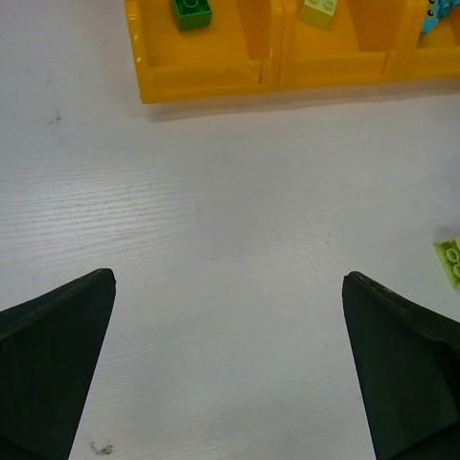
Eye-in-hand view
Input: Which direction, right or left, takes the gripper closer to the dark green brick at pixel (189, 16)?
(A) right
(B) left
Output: (B) left
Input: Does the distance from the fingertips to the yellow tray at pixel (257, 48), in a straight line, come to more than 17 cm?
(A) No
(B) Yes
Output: (B) Yes
